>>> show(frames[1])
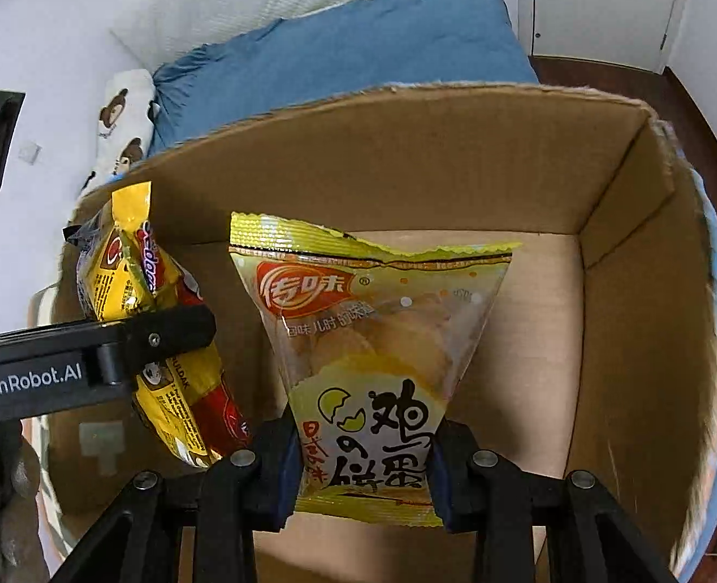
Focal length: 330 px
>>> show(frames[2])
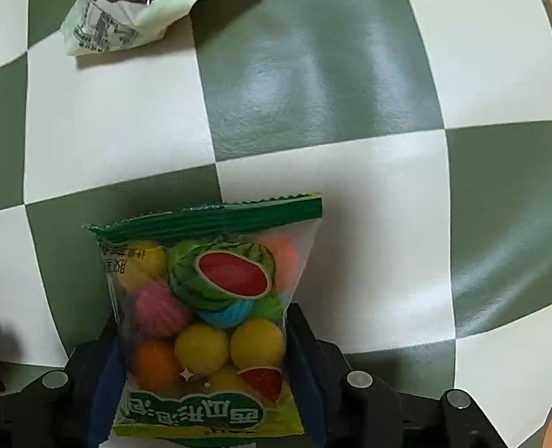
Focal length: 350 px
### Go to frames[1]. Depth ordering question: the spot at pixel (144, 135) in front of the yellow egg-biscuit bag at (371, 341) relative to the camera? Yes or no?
no

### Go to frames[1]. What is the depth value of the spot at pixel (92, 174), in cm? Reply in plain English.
From the lens, the spot at pixel (92, 174) is about 81.9 centimetres away.

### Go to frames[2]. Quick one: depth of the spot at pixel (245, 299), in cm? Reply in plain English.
In camera coordinates, the spot at pixel (245, 299) has a depth of 9.4 centimetres.

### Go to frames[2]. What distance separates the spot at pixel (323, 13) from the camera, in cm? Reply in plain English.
Seen from the camera, the spot at pixel (323, 13) lies at a depth of 10.5 centimetres.

